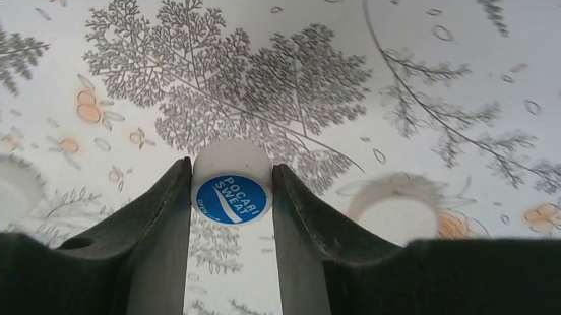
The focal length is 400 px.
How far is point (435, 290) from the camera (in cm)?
3.5
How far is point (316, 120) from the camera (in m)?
0.175
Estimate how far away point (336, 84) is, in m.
0.166
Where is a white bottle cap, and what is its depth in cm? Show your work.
Pixel: (232, 170)
Endpoints: (231, 140), (231, 224)
Size in the image = 224 - 140 = 84 px
Real size ~ 3.0 cm
Depth = focal length * real size / size in the image = 400 * 3.0 / 84 = 14.3 cm
